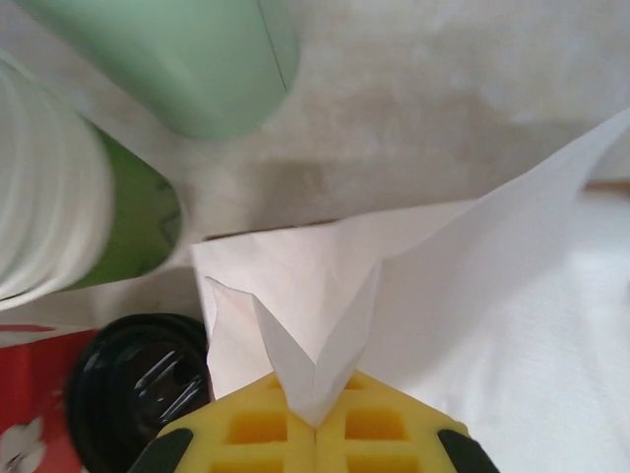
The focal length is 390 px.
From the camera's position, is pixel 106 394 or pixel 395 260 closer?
pixel 395 260

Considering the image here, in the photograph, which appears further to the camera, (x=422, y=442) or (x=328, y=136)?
(x=328, y=136)

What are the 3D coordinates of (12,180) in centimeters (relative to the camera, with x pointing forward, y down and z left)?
(9.8, -1.5, 7.8)

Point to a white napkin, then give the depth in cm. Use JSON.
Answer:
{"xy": [325, 315], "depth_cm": 17.3}

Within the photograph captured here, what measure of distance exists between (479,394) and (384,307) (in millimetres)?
67

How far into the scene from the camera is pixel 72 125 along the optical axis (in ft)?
0.410

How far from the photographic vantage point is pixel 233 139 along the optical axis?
0.780ft

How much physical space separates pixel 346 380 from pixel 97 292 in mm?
210

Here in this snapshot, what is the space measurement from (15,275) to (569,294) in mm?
225

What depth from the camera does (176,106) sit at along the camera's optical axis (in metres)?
0.194

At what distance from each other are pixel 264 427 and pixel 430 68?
22.4 centimetres

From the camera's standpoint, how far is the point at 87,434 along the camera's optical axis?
0.208 metres

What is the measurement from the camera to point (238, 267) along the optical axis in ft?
0.564

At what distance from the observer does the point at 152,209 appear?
0.179 m

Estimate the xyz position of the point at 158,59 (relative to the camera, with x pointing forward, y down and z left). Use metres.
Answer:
(0.150, -0.071, 0.061)

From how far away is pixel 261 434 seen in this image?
73 mm

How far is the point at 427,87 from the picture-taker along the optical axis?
0.230 metres

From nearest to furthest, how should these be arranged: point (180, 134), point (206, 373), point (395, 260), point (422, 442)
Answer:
point (422, 442) < point (395, 260) < point (206, 373) < point (180, 134)
